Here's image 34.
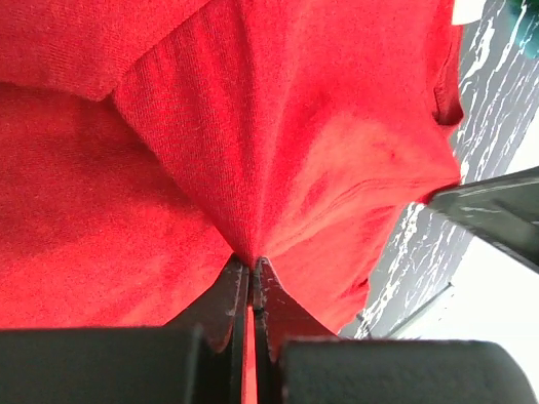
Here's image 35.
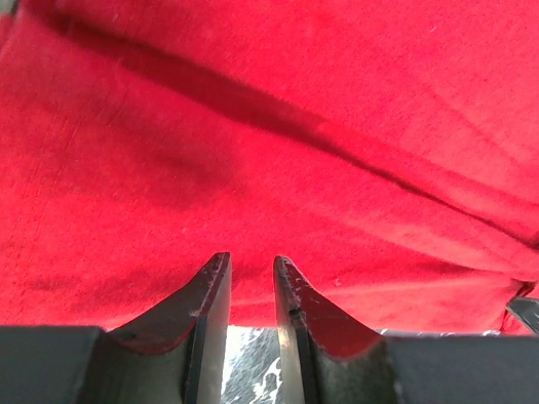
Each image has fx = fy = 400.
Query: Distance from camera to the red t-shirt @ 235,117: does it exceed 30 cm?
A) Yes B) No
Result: B
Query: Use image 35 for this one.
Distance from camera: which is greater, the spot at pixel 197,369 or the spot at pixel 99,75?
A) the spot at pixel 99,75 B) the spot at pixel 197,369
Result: A
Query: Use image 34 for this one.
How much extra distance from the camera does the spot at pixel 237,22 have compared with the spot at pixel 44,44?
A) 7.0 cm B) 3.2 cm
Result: B
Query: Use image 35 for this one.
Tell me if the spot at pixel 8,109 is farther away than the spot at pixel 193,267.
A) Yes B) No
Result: B
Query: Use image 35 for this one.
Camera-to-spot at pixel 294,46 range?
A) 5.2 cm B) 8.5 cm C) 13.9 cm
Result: C
